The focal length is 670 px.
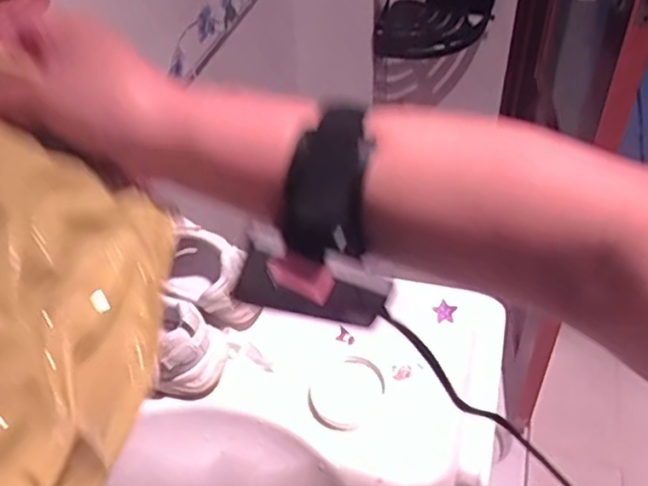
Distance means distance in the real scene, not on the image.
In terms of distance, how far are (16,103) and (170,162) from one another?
0.07 metres

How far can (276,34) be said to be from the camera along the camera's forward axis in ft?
4.35

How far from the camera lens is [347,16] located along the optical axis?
1242mm

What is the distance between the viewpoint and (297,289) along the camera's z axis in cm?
28.6

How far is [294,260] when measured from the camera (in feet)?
0.94

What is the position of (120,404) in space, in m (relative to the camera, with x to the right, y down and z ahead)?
(-0.090, 0.072, 0.300)

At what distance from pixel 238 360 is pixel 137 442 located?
0.11 meters

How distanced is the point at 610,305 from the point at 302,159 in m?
0.14

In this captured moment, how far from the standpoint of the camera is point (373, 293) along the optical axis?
295 millimetres

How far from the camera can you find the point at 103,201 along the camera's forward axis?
0.31 m

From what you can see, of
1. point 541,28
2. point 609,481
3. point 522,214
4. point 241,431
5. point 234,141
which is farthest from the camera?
point 609,481

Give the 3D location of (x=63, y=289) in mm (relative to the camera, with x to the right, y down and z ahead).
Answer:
(-107, 19, 279)

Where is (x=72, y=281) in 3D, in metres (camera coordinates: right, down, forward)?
(-0.105, 0.016, 0.284)

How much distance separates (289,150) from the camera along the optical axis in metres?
0.29

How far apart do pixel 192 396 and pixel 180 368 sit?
3.2 centimetres

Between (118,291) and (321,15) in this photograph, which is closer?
(118,291)

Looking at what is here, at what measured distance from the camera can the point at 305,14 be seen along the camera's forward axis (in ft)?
4.17

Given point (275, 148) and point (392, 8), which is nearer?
point (275, 148)

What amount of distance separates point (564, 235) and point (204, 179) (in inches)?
6.35

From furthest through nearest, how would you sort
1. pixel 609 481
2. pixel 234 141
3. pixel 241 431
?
pixel 609 481 → pixel 241 431 → pixel 234 141

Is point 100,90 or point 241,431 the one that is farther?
point 241,431

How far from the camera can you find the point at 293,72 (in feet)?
4.53

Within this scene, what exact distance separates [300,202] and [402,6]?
114.6 centimetres
